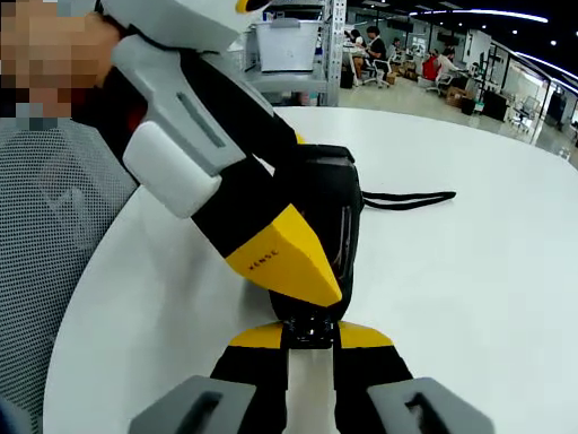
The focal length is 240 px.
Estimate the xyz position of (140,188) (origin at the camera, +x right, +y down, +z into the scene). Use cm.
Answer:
(-18.5, -3.4, 25.4)

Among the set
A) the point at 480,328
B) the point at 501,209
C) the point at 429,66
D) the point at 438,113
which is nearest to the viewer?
the point at 480,328

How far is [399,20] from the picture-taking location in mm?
3738

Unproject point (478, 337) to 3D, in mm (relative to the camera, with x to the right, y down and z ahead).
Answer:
(128, 87, 111)

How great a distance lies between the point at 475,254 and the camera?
16.4 centimetres

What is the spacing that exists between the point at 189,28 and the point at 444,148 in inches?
15.15

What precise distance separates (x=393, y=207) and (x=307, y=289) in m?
0.160

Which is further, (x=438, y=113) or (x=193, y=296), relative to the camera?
(x=438, y=113)

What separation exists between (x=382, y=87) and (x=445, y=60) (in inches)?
63.02

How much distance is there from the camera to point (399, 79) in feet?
14.025

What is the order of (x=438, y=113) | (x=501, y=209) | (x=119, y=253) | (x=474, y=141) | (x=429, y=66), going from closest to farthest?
1. (x=119, y=253)
2. (x=501, y=209)
3. (x=474, y=141)
4. (x=438, y=113)
5. (x=429, y=66)

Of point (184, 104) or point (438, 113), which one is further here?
point (438, 113)

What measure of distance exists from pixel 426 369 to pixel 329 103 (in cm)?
90.8

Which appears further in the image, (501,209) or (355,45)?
(355,45)

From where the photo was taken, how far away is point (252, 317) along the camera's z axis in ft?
0.467

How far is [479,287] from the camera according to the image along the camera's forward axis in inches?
5.52

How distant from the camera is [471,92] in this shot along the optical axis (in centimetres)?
302.5

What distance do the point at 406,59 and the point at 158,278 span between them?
6.096m

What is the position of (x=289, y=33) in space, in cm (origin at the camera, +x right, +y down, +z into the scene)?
(-2.0, -78.8, 80.9)

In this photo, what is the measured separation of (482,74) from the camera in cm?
293.7

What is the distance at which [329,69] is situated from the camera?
2.516ft

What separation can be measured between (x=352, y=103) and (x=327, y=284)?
10.654 ft

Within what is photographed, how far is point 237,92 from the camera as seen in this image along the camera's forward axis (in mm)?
129
